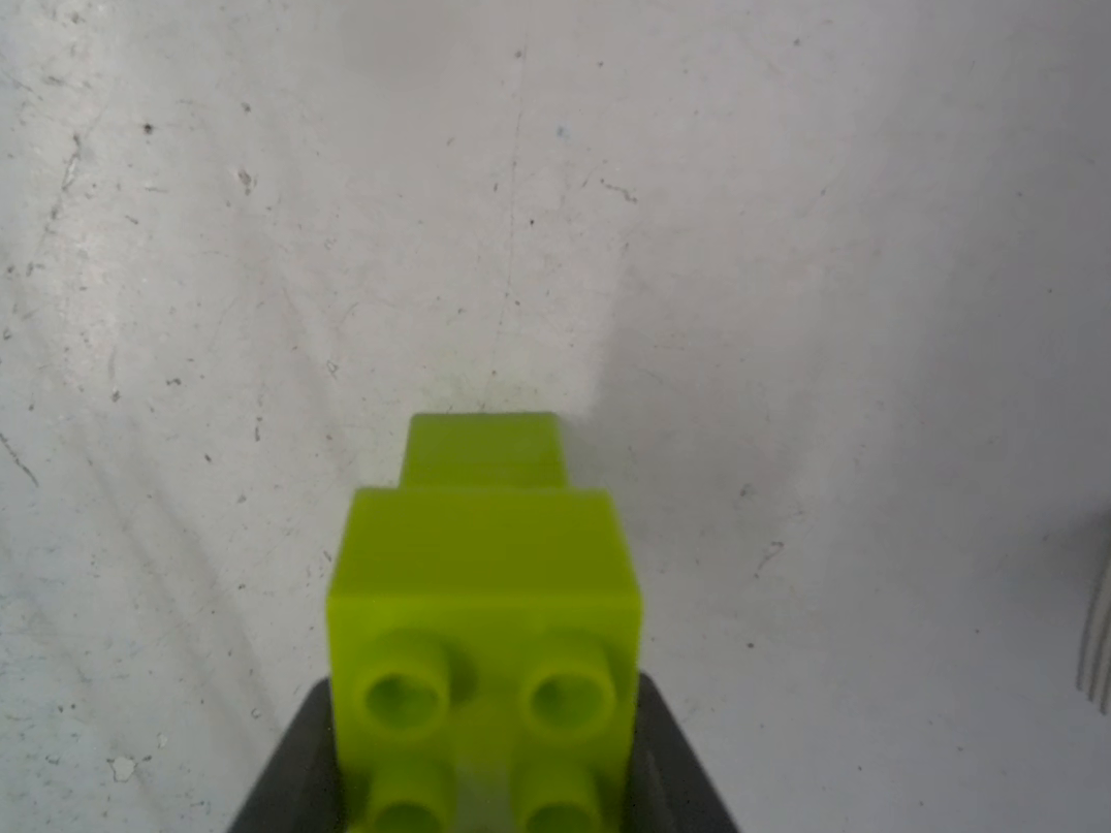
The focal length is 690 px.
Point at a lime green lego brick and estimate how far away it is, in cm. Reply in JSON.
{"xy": [481, 598], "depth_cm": 7.5}
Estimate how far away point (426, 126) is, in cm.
12.9
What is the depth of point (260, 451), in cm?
15.3
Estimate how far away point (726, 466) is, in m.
0.153
